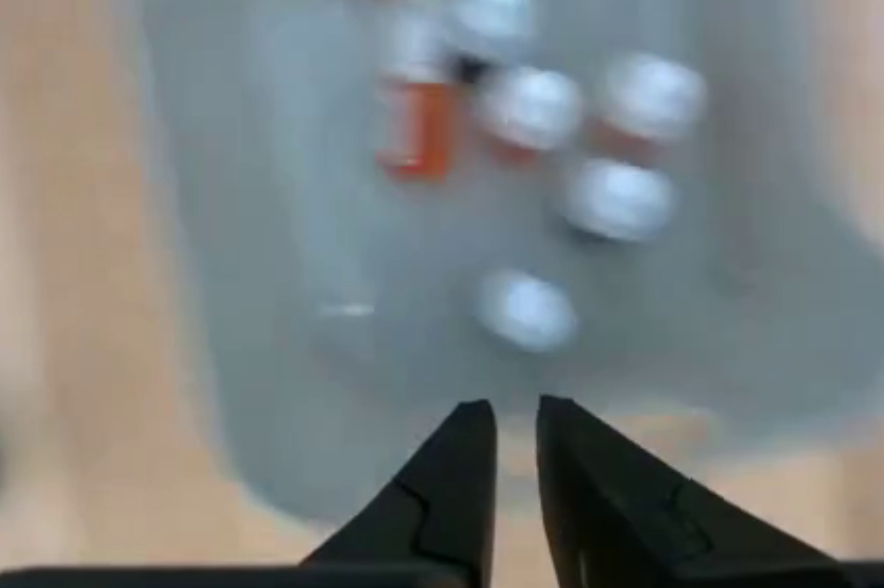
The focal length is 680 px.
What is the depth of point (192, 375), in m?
0.203
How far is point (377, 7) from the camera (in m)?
0.192
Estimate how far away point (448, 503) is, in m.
0.069
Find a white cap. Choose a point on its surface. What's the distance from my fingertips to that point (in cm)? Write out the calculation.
Where the fingertips would meet: pixel (509, 416), depth ≈ 11.0 cm
White cap: pixel (656, 92), depth ≈ 19.4 cm
Forward = object depth − fingertip depth = 19.4 − 11.0 = 8.4 cm
Right of the fingertips ≈ 5.1 cm
Down from the fingertips ≈ -7.9 cm
Straight-line distance = √(forward² + right² + down²) = √(8.4² + 5.1² + (-7.9)²) = 12.6 cm
